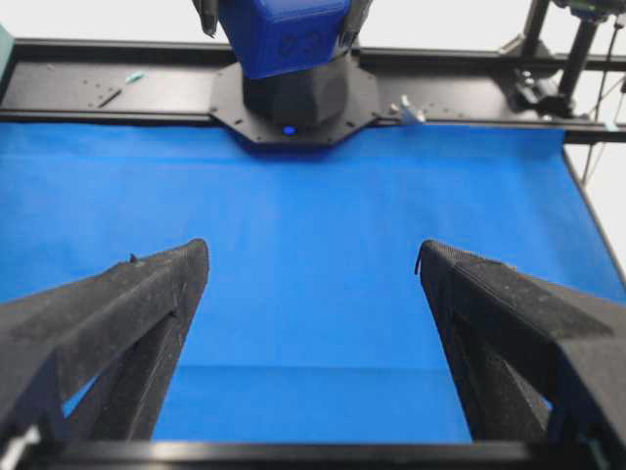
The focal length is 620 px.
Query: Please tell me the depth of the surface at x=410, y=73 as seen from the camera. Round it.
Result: 83 cm
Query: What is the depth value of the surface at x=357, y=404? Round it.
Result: 48 cm
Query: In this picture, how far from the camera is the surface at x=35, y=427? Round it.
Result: 9 cm
